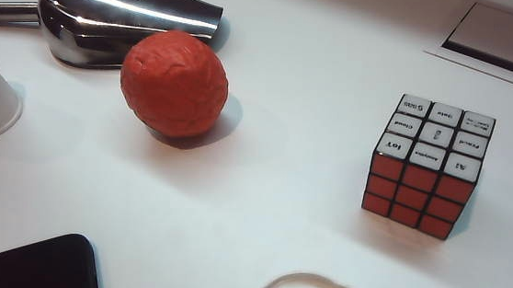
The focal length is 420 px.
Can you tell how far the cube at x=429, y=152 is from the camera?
24 centimetres.
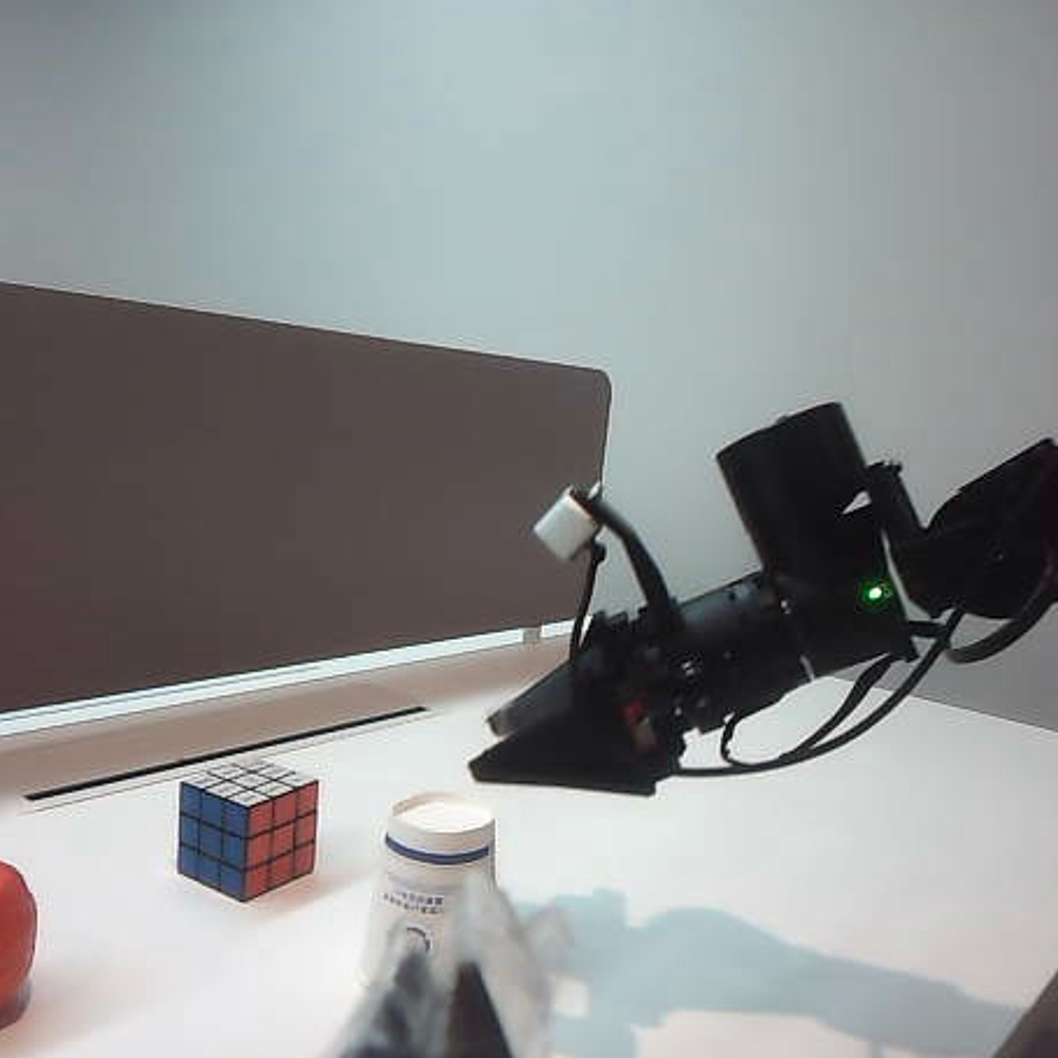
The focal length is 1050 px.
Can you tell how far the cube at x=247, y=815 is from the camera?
59 centimetres.
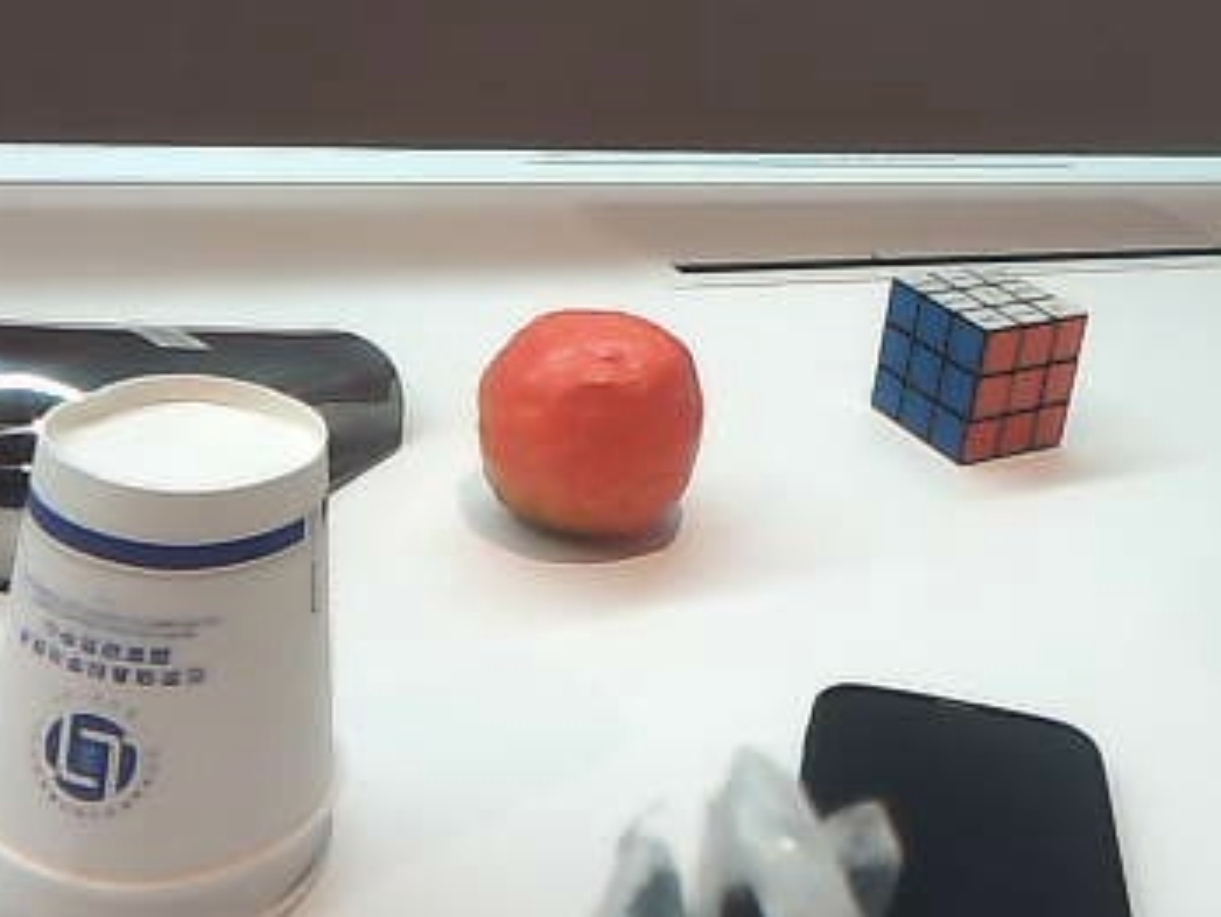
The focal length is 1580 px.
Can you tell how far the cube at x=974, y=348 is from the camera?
60 centimetres.
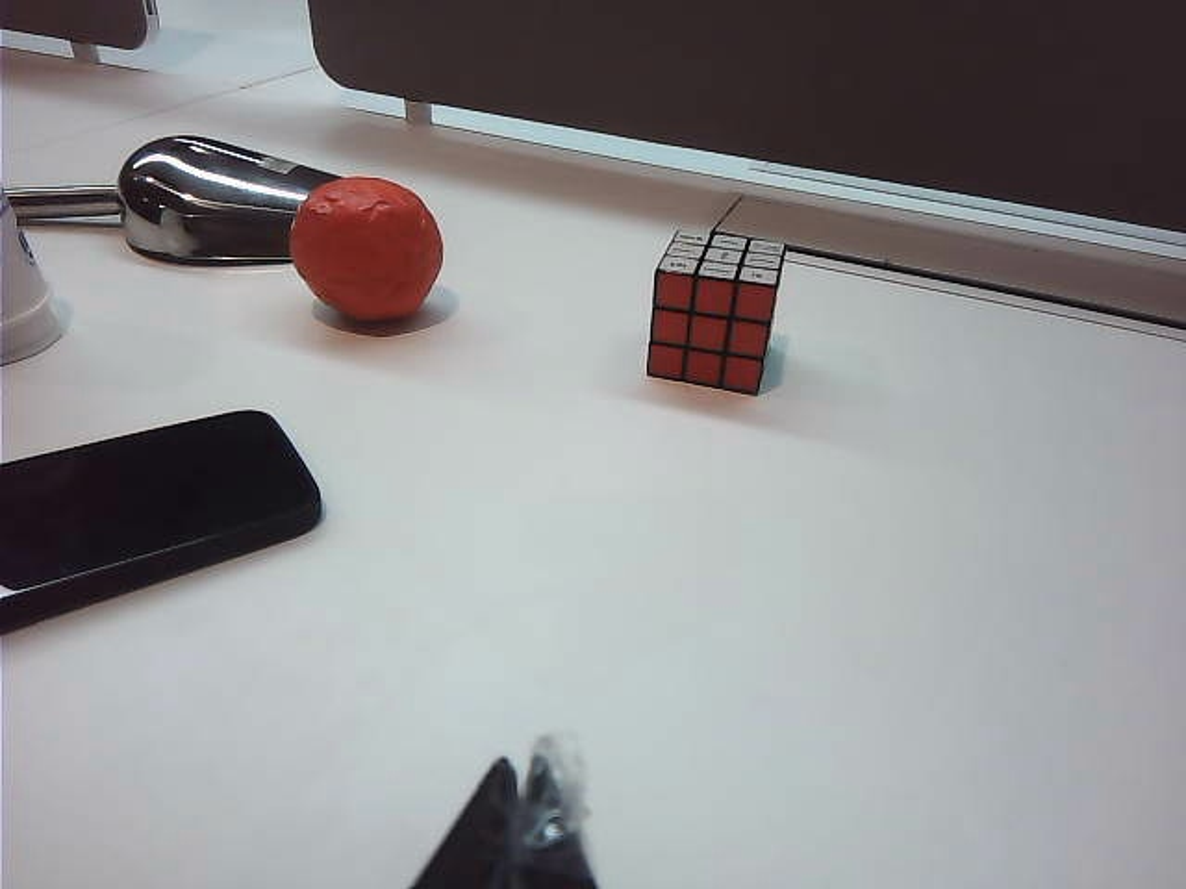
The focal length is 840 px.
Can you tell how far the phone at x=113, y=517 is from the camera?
30 centimetres.
